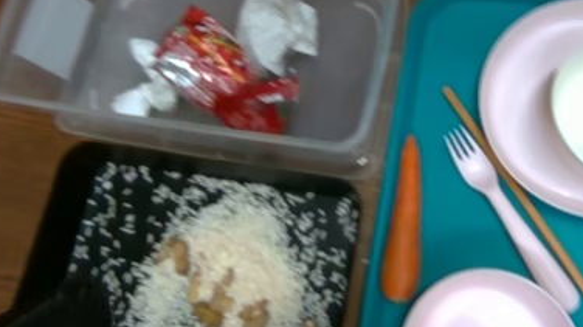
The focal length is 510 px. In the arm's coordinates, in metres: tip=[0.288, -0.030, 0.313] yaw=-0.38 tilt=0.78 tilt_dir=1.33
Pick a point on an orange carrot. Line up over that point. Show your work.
Orange carrot: at (402, 256)
Going straight down, the gripper lands at: (401, 295)
Gap right in the image: about 0.001 m
Gap up in the image: about 0.027 m
Image right, in the arm's axes = (cos(yaw), sin(yaw)) = (cos(-0.38), sin(-0.38)) = (0.929, -0.371)
Image up, in the arm's axes = (-sin(yaw), cos(yaw)) = (0.371, 0.929)
Move = gap right * image right + gap up * image up = 0.001 * (0.929, -0.371) + 0.027 * (0.371, 0.929) = (0.011, 0.025) m
Target = tip + move = (0.288, -0.030) + (0.011, 0.025) = (0.299, -0.005) m
Length of the move = sqrt(0.011^2 + 0.025^2) = 0.027 m
Lined up before the move (within 0.02 m)? 0.027 >= 0.02, so no
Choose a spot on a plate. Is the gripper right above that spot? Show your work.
Plate: at (568, 24)
Going straight down, the gripper lands at: (401, 295)
Gap right in the image: about 0.147 m
Gap up in the image: about 0.220 m
Image right, in the arm's axes = (cos(yaw), sin(yaw)) = (cos(-0.38), sin(-0.38)) = (0.929, -0.371)
Image up, in the arm's axes = (-sin(yaw), cos(yaw)) = (0.371, 0.929)
Move = gap right * image right + gap up * image up = 0.147 * (0.929, -0.371) + 0.220 * (0.371, 0.929) = (0.218, 0.150) m
Target = tip + move = (0.288, -0.030) + (0.218, 0.150) = (0.506, 0.120) m
Length of the move = sqrt(0.218^2 + 0.150^2) = 0.265 m
Lined up (within 0.02 m)? 0.265 >= 0.02, so no
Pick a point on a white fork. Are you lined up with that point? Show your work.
White fork: at (470, 160)
Going straight down, the gripper lands at: (401, 295)
Gap right in the image: about 0.058 m
Gap up in the image: about 0.104 m
Image right, in the arm's axes = (cos(yaw), sin(yaw)) = (cos(-0.38), sin(-0.38)) = (0.929, -0.371)
Image up, in the arm's axes = (-sin(yaw), cos(yaw)) = (0.371, 0.929)
Move = gap right * image right + gap up * image up = 0.058 * (0.929, -0.371) + 0.104 * (0.371, 0.929) = (0.092, 0.075) m
Target = tip + move = (0.288, -0.030) + (0.092, 0.075) = (0.380, 0.045) m
Length of the move = sqrt(0.092^2 + 0.075^2) = 0.119 m
Lined up (within 0.02 m)? 0.119 >= 0.02, so no
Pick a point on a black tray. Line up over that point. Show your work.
Black tray: at (50, 239)
Going straight down, the gripper lands at: (401, 295)
Gap right in the image: about -0.294 m
Gap up in the image: about 0.041 m
Image right, in the arm's axes = (cos(yaw), sin(yaw)) = (cos(-0.38), sin(-0.38)) = (0.929, -0.371)
Image up, in the arm's axes = (-sin(yaw), cos(yaw)) = (0.371, 0.929)
Move = gap right * image right + gap up * image up = -0.294 * (0.929, -0.371) + 0.041 * (0.371, 0.929) = (-0.258, 0.147) m
Target = tip + move = (0.288, -0.030) + (-0.258, 0.147) = (0.030, 0.117) m
Length of the move = sqrt((-0.258)^2 + 0.147^2) = 0.297 m
Lined up before the move (within 0.02 m)? 0.297 >= 0.02, so no
